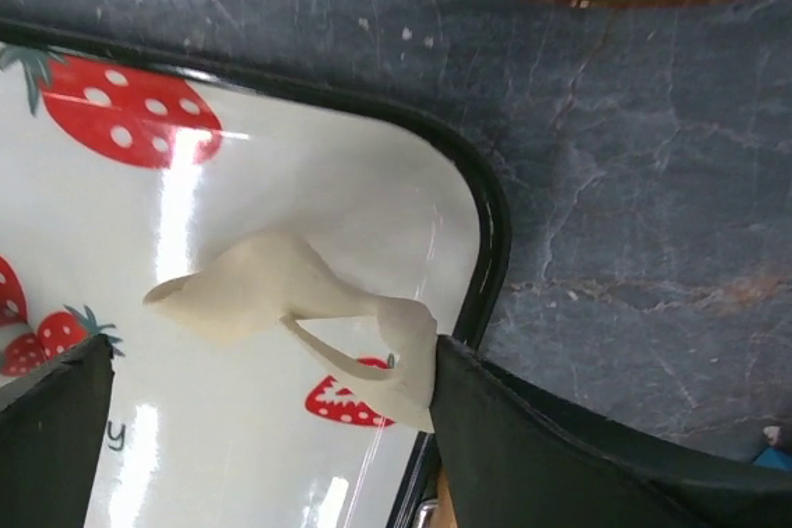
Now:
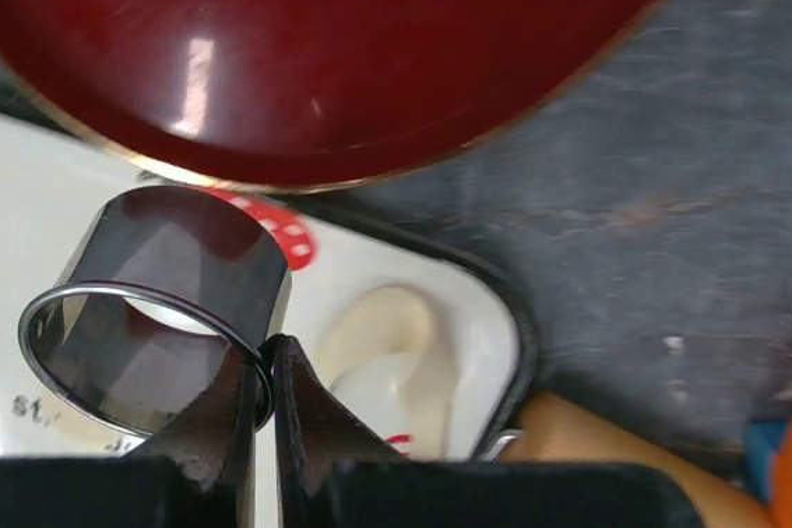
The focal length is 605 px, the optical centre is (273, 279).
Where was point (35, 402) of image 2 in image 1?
hidden
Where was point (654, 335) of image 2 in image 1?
[748, 423]
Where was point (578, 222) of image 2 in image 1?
[675, 296]
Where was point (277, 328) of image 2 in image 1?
moved
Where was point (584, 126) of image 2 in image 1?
[696, 187]
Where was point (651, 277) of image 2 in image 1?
[754, 360]
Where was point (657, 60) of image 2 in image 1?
out of view
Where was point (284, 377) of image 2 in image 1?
on the gripper
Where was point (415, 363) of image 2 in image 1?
hidden
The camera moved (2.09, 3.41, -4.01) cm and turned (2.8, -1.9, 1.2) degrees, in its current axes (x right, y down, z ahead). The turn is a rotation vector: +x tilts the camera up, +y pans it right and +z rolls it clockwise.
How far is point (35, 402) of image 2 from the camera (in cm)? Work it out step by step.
In image 1: hidden, so can't triangulate
Depth ~ 32.6 cm
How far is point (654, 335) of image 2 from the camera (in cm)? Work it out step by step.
In image 1: (748, 423)
Lens distortion: small
Without the rotation = (748, 423) rotated by (-2.8, 1.9, -1.2) degrees = (791, 448)
Shift in x = 791 - 654 = 137 px
Pixels from centre = 791 - 273 = 518 px
Depth = (focal length * move right - pixels from centre * move ahead) / shift = (605 * 2.09 - 518 * (-4.01)) / 137 = (1264.45 - (-2077.18)) / 137 = 3341.63 / 137 = 24.4 cm
